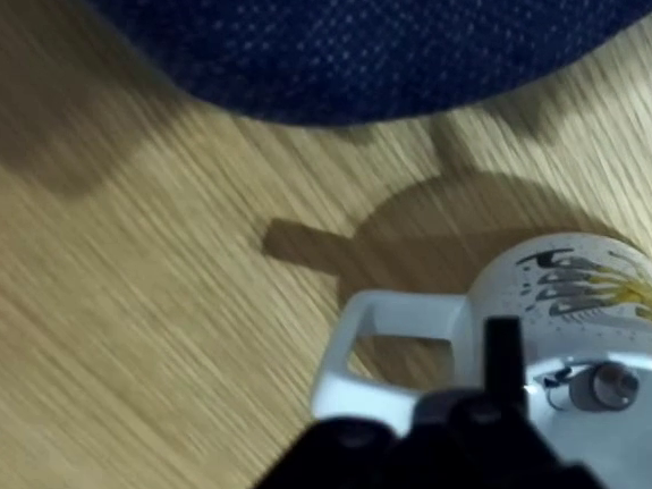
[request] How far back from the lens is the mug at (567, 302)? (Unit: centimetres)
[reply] 21.7 cm, roughly.
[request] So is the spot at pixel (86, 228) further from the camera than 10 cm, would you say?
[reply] Yes.
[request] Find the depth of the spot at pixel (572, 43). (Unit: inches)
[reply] Its depth is about 8.3 in.
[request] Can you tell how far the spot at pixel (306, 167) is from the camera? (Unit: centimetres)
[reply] I'd say 27.8 cm.
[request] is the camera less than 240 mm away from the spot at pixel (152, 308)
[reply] No.
